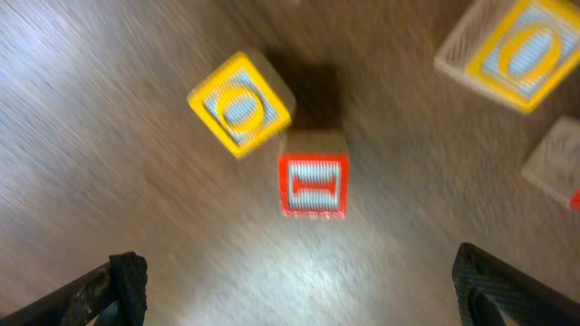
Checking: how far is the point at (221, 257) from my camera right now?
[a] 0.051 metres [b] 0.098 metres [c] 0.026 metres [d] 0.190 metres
[d] 0.190 metres
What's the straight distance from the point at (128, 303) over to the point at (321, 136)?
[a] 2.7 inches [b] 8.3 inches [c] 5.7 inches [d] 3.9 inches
[d] 3.9 inches
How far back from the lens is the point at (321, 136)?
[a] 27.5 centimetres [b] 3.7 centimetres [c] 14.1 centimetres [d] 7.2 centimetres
[c] 14.1 centimetres
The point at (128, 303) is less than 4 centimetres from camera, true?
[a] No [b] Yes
[a] No
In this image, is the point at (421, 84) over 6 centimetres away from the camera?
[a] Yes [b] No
[a] Yes
